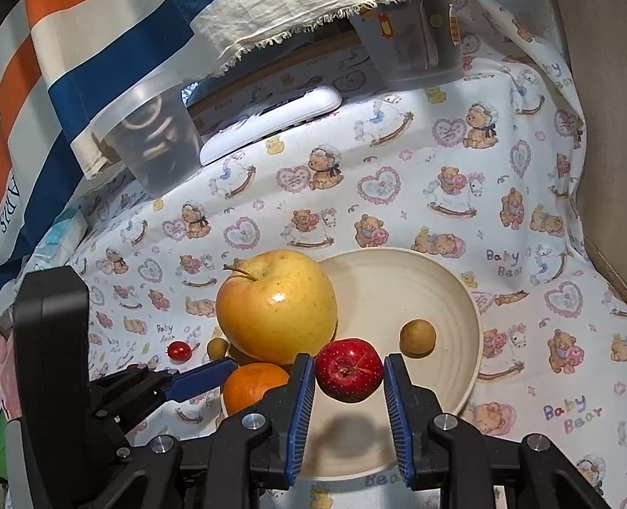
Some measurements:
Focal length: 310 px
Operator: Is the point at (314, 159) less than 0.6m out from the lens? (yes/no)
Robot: Yes
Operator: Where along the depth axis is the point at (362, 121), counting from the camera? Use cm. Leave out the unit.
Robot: 22.1
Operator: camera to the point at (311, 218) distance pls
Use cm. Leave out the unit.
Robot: 27.6
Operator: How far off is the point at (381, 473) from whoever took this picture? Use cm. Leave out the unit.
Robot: 14.5
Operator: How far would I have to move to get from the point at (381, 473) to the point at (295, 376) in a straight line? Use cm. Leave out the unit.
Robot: 10.5
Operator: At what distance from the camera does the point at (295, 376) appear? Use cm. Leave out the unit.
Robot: 10.2
